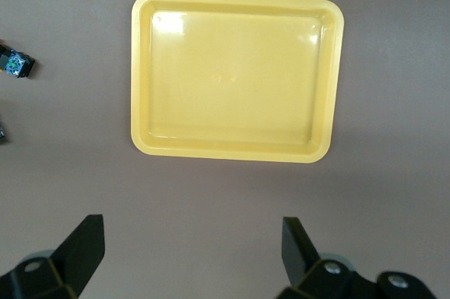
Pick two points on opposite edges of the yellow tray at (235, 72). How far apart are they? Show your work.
Real size ≈ 33.6 cm
Edges: (131, 71), (337, 82)
Size in pixels = √((337 − 131)² + (82 − 71)²) = 206 px
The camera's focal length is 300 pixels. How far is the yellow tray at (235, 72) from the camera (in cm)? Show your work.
Distance from the camera = focal length × real size / size in pixels = 300 × 33.6 / 206 = 48.9 cm
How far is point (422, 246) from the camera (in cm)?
56.2
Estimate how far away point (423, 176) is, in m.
0.54
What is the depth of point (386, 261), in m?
0.57
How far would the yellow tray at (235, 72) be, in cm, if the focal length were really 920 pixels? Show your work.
Distance from the camera = focal length × real size / size in pixels = 920 × 33.6 / 206 = 150.1 cm
